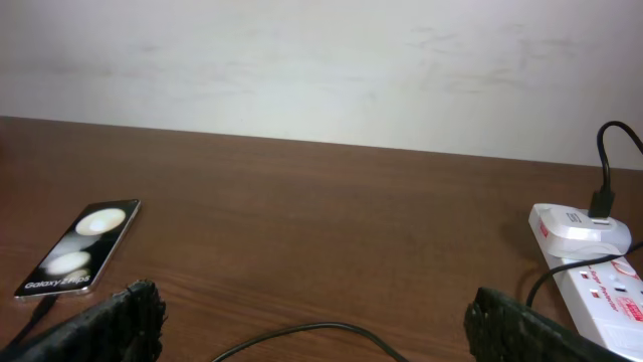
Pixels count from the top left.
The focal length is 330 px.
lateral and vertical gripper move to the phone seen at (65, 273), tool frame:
left 26 centimeters, then down 16 centimeters
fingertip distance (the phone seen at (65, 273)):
36 centimeters
